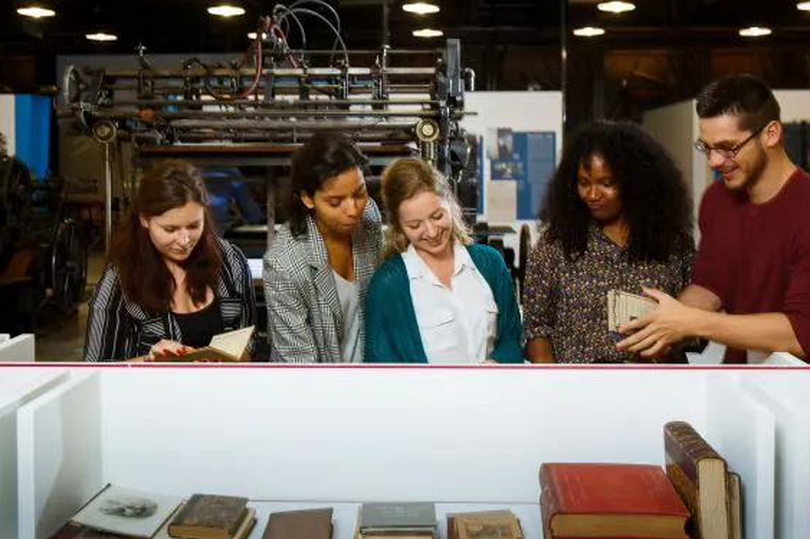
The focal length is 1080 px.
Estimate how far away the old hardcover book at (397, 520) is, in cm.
172.9
